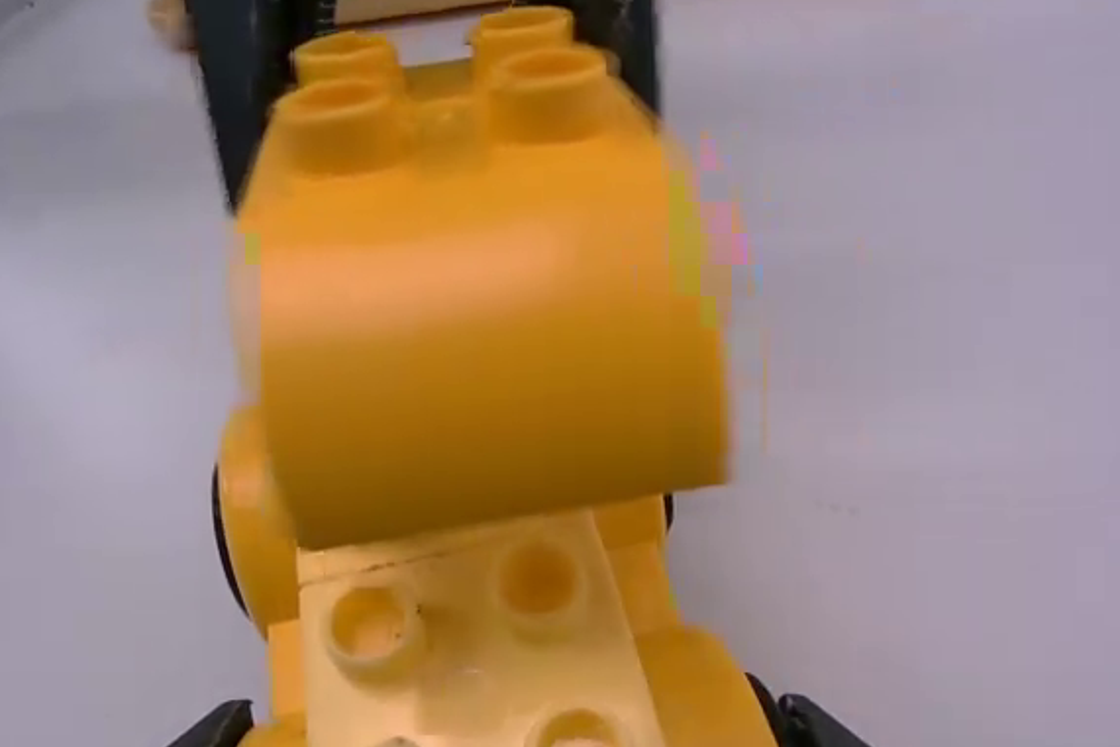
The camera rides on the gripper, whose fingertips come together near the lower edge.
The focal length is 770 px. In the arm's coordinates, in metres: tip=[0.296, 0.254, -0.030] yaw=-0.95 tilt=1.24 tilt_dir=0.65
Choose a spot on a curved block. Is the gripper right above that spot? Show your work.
Curved block: pixel (483, 357)
Going straight down, the gripper lands at: (519, 744)
Offset right in the picture ≈ 0.003 m
Offset up in the picture ≈ -0.001 m
Picture right, in the arm's axes = (cos(yaw), sin(yaw)) = (cos(-0.95), sin(-0.95)) = (0.582, -0.813)
Picture up, in the arm's axes = (-sin(yaw), cos(yaw)) = (0.813, 0.582)
Move = offset right × picture right + offset up × picture up = 0.003 × (0.582, -0.813) + (-0.001) × (0.813, 0.582) = (0.001, -0.003) m
Goal = tip + move = (0.296, 0.254) + (0.001, -0.003) = (0.297, 0.251) m
Distance to move = √(0.001² + (-0.003)²) = 0.003 m
Lined up (within 0.02 m)? 0.003 < 0.02, so yes
